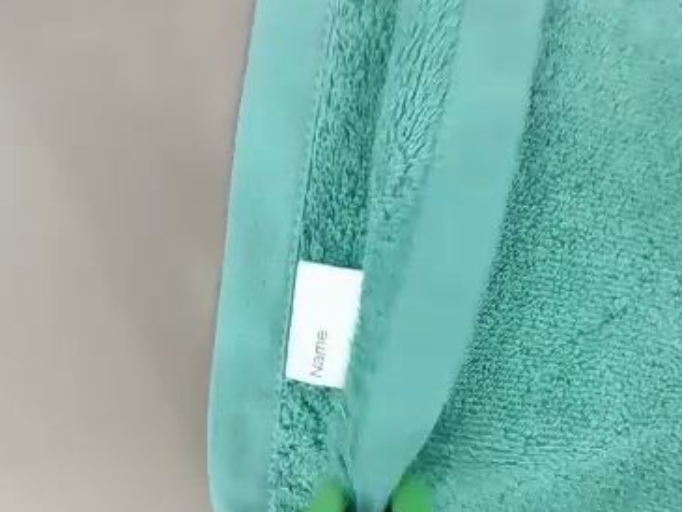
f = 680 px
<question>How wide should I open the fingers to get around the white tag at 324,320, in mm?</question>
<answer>17 millimetres.</answer>
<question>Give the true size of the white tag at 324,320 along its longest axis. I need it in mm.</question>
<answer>31 millimetres.</answer>
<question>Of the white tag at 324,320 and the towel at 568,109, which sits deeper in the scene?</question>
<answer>The white tag.</answer>
